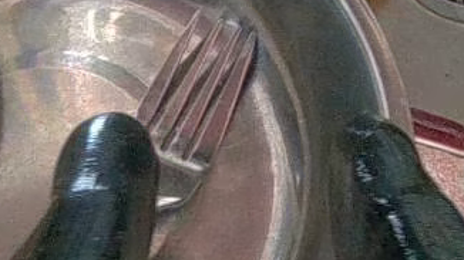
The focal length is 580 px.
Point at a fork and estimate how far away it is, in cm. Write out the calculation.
Location: (187, 107)
Opposite edges: (145, 96), (226, 128)
Apparent size = √((226 - 145)² + (128 - 96)²) = 87 px
Physical size ≈ 2.4 cm
Distance = focal length × physical size / apparent size = 580 × 2.4 / 87 = 16.0 cm
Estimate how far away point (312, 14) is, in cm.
14.3
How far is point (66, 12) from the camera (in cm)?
17.2
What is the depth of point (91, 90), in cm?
16.3
